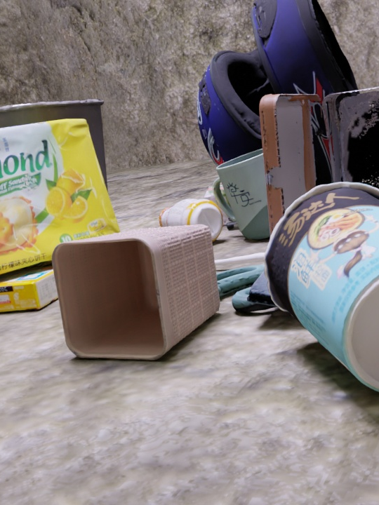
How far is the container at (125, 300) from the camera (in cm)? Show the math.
Edges: (57, 289), (218, 289)
Actual span ≈ 13.0 cm
Apparent span = 218 - 57 = 161 px
Focal length ≈ 640 px
Distance = focal length × actual span / apparent span = 640 × 13.0 / 161 = 51.7 cm
